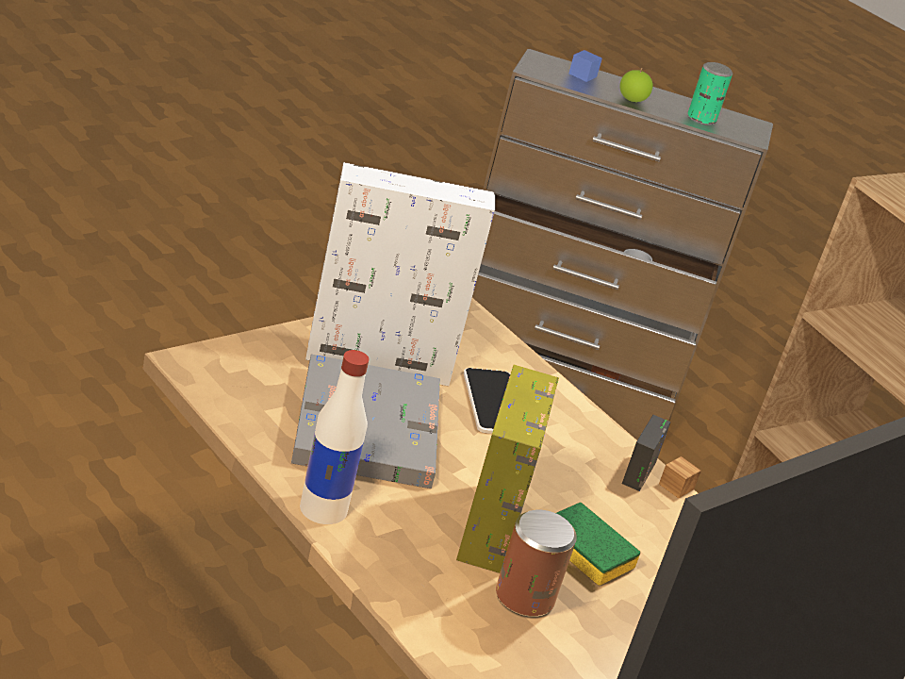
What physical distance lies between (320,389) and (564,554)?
46.4 centimetres

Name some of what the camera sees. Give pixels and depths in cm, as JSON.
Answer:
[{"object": "box", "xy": [646, 453], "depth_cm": 203.6}]

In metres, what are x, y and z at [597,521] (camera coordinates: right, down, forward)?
(0.185, 0.233, 1.947)

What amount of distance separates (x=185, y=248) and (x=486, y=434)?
1.92 metres

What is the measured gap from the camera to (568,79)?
132.32 inches

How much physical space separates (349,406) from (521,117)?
1695mm

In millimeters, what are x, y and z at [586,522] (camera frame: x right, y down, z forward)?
(171, 234, 1941)

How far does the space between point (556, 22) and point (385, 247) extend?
388.5 cm

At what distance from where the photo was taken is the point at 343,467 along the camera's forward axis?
71.94 inches

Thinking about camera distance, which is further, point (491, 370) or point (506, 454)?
point (491, 370)

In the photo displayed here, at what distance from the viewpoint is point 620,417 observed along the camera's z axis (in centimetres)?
352.2

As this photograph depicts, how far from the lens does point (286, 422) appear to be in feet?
6.65

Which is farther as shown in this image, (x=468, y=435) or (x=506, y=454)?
(x=468, y=435)

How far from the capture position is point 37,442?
10.161 feet

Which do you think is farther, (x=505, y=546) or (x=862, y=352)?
(x=862, y=352)

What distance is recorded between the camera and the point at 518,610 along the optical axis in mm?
1805

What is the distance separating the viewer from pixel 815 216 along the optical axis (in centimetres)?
480.5

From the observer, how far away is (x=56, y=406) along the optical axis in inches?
126.22
